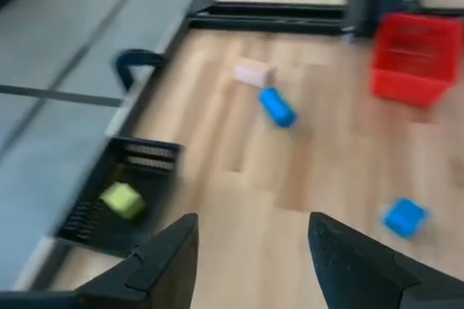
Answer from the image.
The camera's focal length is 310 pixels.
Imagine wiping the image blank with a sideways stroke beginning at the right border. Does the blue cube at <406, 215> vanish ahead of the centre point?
Yes

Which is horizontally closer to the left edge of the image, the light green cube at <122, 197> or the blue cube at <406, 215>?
The light green cube

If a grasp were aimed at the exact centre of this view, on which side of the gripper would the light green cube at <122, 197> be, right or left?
Left

